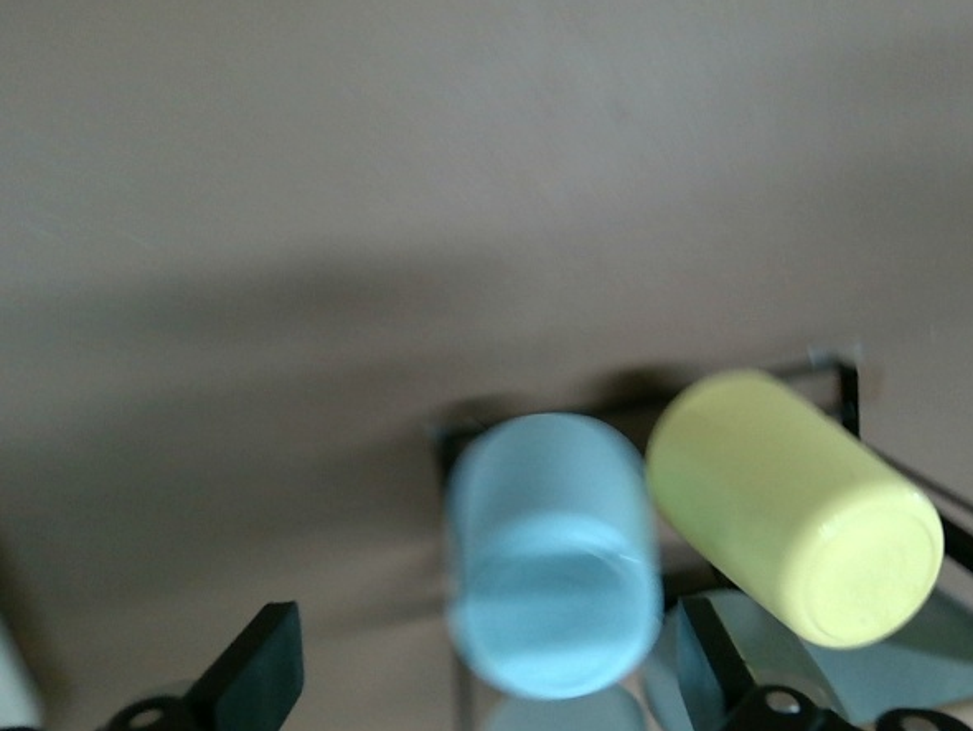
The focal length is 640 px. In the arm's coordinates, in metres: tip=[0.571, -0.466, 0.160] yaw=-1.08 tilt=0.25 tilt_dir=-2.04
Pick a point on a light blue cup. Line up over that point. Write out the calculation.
Light blue cup: pixel (554, 611)
Going straight down, the gripper lands at: (489, 587)
Gap right in the image ≈ 0.018 m
Gap up in the image ≈ -0.009 m
Image right, in the arm's axes = (cos(yaw), sin(yaw)) = (cos(-1.08), sin(-1.08)) = (0.471, -0.882)
Image up, in the arm's axes = (-sin(yaw), cos(yaw)) = (0.882, 0.471)
Move = gap right × image right + gap up × image up = 0.018 × (0.471, -0.882) + (-0.009) × (0.882, 0.471) = (0.001, -0.020) m
New position = tip + move = (0.571, -0.466) + (0.001, -0.020) = (0.572, -0.486) m
Length of the move = √(0.001² + (-0.020)²) = 0.02002 m
Lined up before the move (within 0.02 m)? 0.02002 ≥ 0.02, so no
